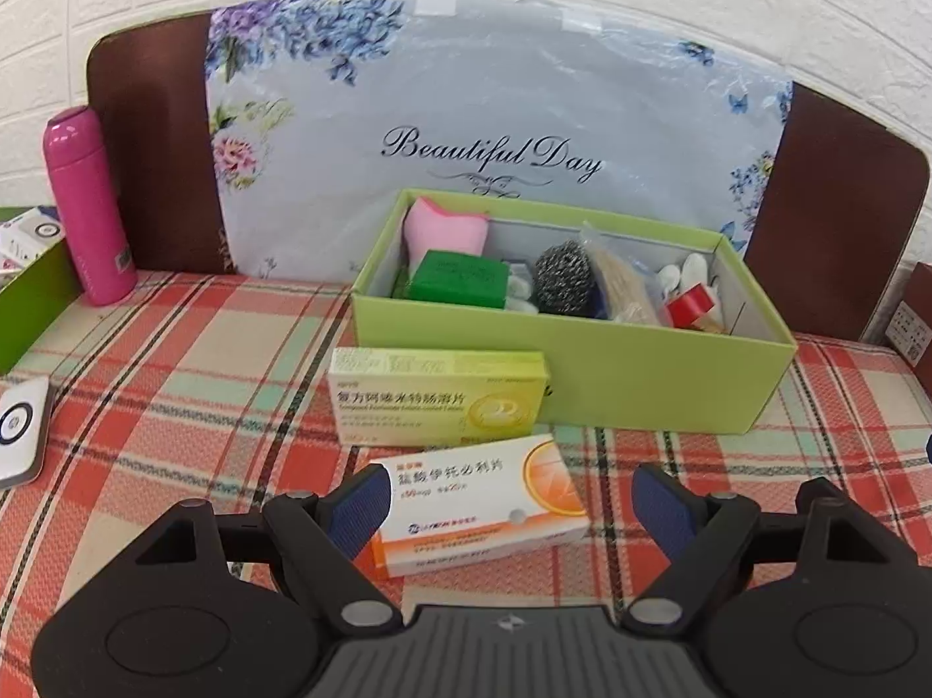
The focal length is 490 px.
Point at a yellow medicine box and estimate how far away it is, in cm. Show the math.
Pixel: (393, 398)
Opposite edges: (331, 395), (540, 401)
Span in the image = √((540 - 331)² + (401 - 395)²) = 209 px
True span ≈ 11.9 cm
Depth = focal length × true span / span in the image = 490 × 11.9 / 209 = 27.9 cm
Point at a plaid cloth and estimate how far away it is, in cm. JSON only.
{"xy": [192, 388], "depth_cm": 30.2}
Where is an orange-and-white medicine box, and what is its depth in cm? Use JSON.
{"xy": [485, 502], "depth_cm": 25.5}
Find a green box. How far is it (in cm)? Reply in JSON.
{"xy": [632, 376], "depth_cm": 29.7}
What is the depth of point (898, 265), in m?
0.444
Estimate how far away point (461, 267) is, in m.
0.327
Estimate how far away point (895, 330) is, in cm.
46.8
